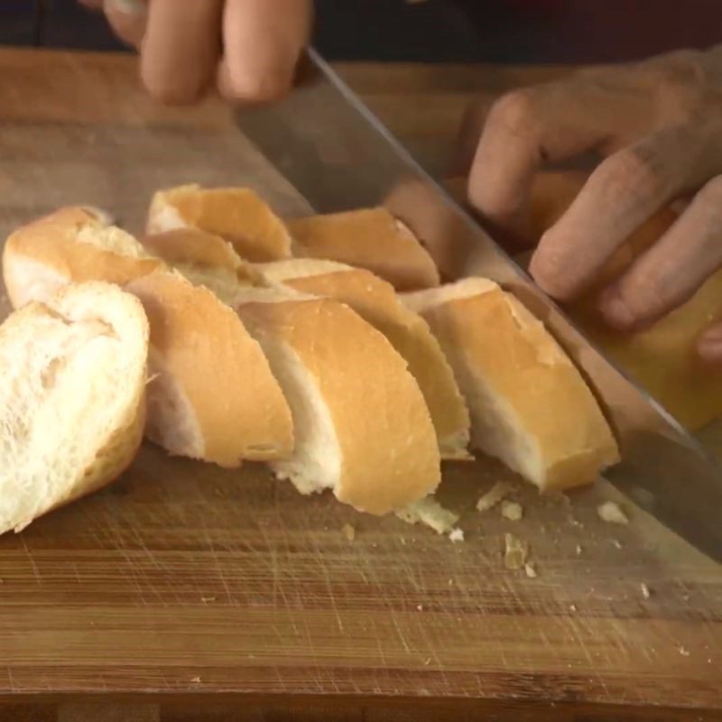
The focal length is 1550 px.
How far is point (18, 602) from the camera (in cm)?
39.5
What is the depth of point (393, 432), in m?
0.416
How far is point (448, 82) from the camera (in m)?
0.479
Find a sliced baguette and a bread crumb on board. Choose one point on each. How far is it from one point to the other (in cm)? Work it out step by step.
Sliced baguette: at (345, 402), depth ≈ 41.6 cm
Bread crumb on board: at (430, 515), depth ≈ 42.7 cm
Difference across the image ≈ 3.9 cm
Depth difference = 42.7 - 41.6 = 1.1 cm
Total distance = sqrt(difference across the image^2 + depth difference^2) = sqrt(3.9^2 + 1.1^2) = 4.1 cm
